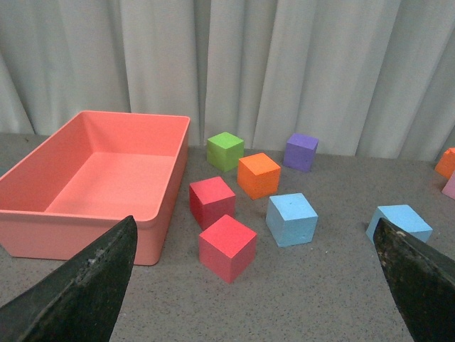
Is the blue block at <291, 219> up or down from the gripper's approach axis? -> down
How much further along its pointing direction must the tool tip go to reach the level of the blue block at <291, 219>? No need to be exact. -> about 263 mm
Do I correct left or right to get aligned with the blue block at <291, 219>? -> right
